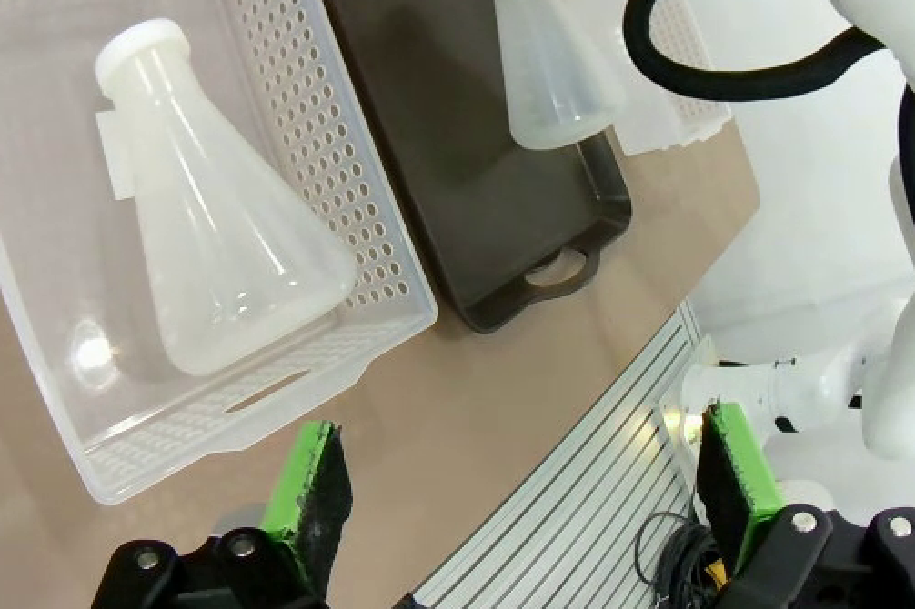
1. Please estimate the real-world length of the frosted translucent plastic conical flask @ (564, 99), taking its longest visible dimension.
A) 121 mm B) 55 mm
A
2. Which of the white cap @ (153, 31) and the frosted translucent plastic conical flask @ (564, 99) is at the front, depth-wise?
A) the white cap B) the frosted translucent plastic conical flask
A
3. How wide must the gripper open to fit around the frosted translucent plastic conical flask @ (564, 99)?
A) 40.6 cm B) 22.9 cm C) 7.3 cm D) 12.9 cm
C
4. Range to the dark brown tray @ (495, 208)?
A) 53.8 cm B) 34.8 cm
A
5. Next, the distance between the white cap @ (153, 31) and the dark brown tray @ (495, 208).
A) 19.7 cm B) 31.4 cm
B
